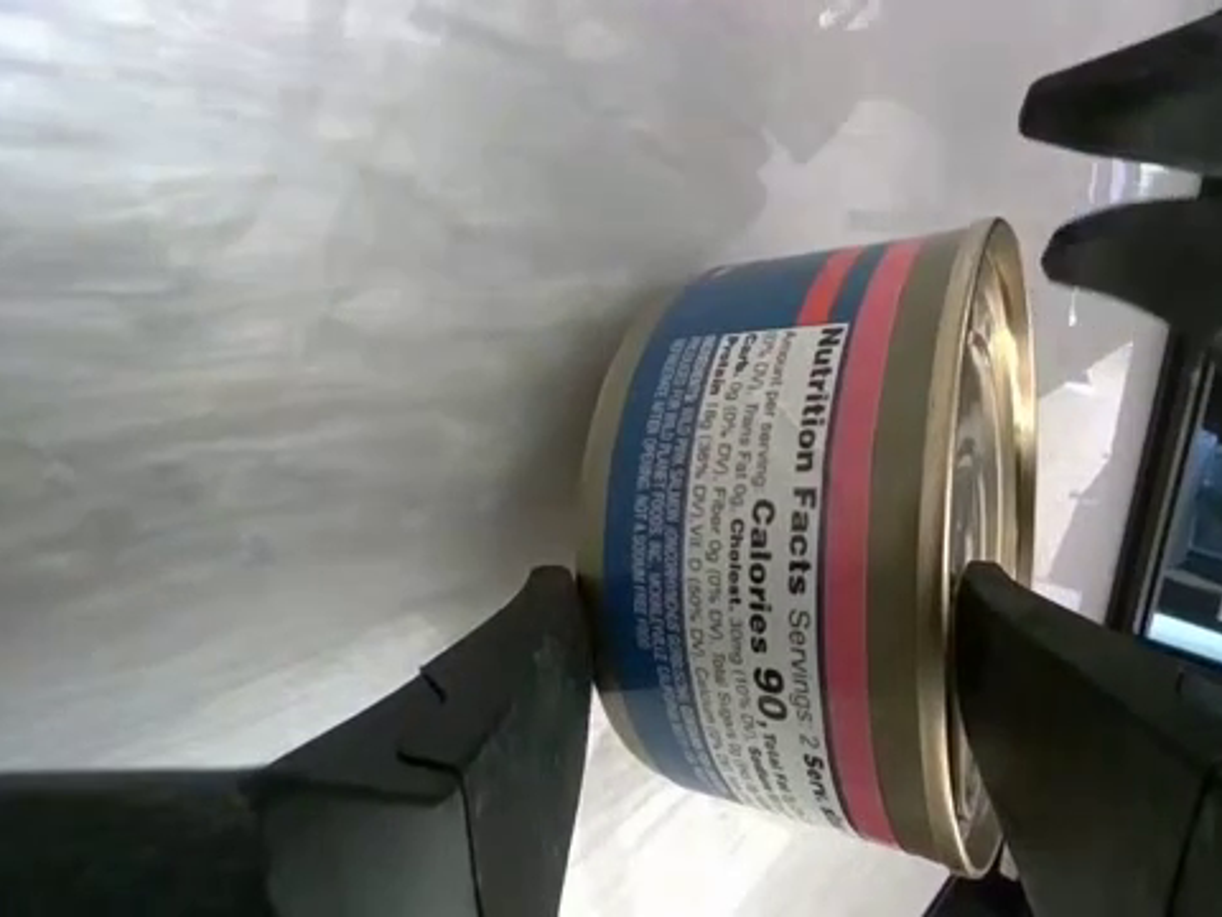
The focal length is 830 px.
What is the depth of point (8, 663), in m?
0.079
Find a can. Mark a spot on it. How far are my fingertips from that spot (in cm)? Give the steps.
Where the fingertips would meet: pixel (768, 612), depth: about 11.0 cm
Can: pixel (813, 457), depth: about 9.4 cm
Ahead = object depth - fingertip depth = 9.4 - 11.0 = -1.6 cm
Right of the fingertips: about 0.4 cm
Down from the fingertips: about -2.0 cm
Total distance = sqrt(ahead^2 + right^2 + down^2) = sqrt((-1.6)^2 + 0.4^2 + (-2.0)^2) = 2.6 cm
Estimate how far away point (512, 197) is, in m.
0.113
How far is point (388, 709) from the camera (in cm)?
6.8
